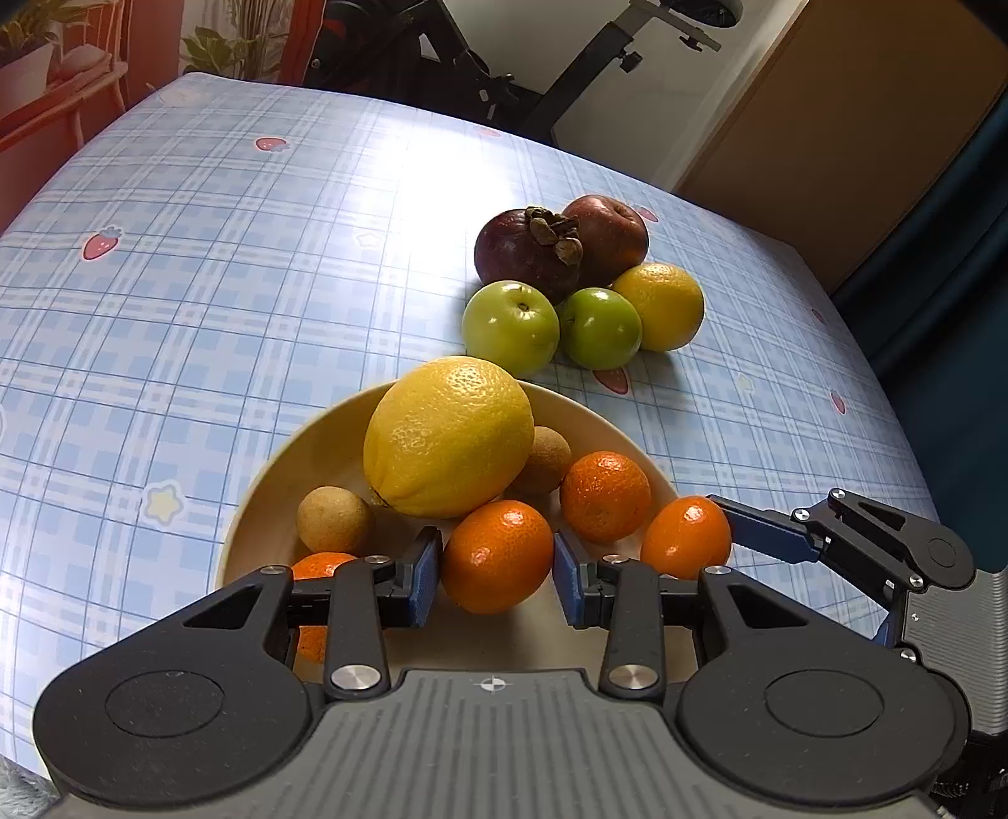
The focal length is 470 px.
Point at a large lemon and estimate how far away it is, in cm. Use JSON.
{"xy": [449, 436], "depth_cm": 14.5}
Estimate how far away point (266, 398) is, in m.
0.188
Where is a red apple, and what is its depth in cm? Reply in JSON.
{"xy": [610, 229], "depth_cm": 26.3}
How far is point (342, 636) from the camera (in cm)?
7.1
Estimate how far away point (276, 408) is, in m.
0.188
